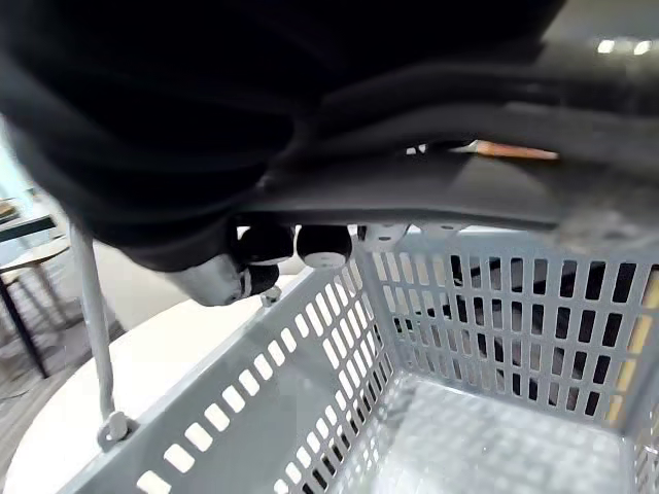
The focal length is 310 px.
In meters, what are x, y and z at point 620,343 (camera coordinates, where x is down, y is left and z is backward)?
(0.060, -0.213, -0.218)

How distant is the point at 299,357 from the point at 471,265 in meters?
0.15

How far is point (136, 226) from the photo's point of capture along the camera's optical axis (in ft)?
0.21

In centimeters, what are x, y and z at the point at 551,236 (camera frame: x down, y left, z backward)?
(-0.5, -5.0, -6.7)

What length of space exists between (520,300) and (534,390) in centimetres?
9.1

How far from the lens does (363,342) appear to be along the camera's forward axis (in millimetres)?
323

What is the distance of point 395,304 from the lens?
1.011 feet

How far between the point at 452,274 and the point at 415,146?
21.3 centimetres

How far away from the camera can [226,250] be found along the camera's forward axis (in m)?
0.08

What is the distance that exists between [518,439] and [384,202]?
283 millimetres

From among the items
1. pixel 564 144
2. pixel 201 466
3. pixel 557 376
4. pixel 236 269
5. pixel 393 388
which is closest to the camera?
pixel 564 144

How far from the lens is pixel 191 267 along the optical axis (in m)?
0.08

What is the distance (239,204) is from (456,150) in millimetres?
50

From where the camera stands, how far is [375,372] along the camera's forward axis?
31.4 cm

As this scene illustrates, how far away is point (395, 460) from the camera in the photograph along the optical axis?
263 millimetres

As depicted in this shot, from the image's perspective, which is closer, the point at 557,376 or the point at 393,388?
the point at 557,376

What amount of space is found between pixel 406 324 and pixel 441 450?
109mm

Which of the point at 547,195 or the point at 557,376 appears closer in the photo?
the point at 547,195

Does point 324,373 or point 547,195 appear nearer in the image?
point 547,195

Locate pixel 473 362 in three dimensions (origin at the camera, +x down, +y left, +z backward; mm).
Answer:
(95, -140, -287)

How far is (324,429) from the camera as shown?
10.08 inches

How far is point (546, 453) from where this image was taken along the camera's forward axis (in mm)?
237

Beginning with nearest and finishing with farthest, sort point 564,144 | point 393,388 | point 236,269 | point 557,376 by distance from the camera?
point 564,144
point 236,269
point 557,376
point 393,388
